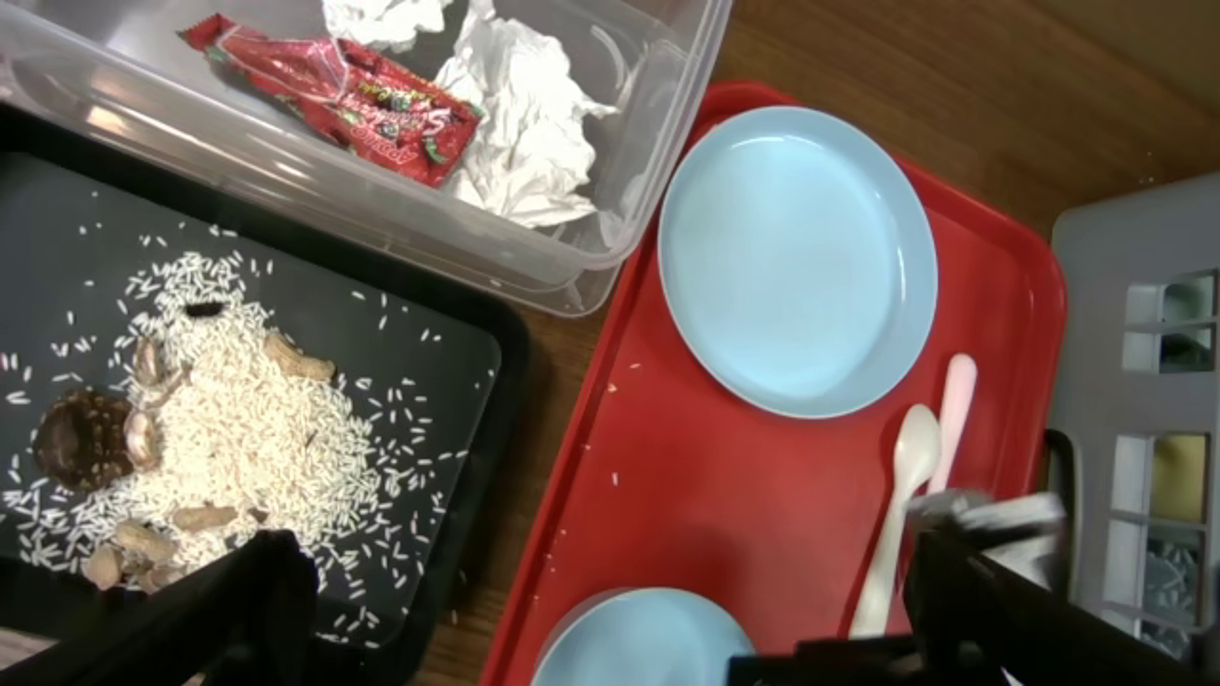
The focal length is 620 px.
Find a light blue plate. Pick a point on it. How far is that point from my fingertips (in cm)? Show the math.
Where the fingertips would meet: at (605, 563), depth ≈ 9.5 cm
Light blue plate: at (797, 250), depth ≈ 38.0 cm
Ahead = object depth - fingertip depth = 38.0 - 9.5 = 28.5 cm
Right of the fingertips ≈ 11.5 cm
Down from the fingertips ≈ -9.1 cm
Total distance = √(ahead² + right² + down²) = √(28.5² + 11.5² + (-9.1)²) = 32.1 cm
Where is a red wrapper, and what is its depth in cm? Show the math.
Position in the image: (366, 103)
Edges: (307, 121), (350, 42)
Span in the image = √((350 - 307)² + (121 - 42)²) = 90 px
True span ≈ 4.5 cm
Depth = focal length × true span / span in the image = 620 × 4.5 / 90 = 31.0 cm
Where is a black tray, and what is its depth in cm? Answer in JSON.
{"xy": [58, 164], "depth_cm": 27.9}
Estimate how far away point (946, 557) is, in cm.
8.4
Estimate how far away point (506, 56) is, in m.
0.327
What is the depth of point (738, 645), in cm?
29.6
